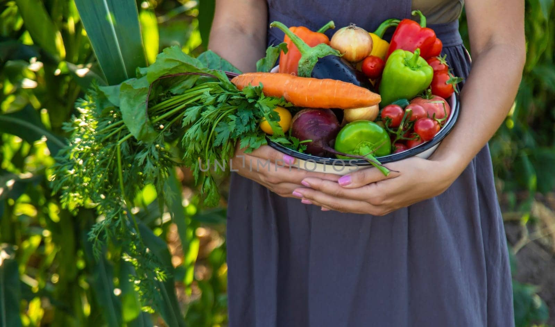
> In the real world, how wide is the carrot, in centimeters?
approx. 4.2 centimetres
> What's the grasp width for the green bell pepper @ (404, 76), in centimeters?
approx. 6.7 centimetres
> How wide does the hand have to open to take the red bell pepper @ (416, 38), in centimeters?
approx. 7.2 centimetres
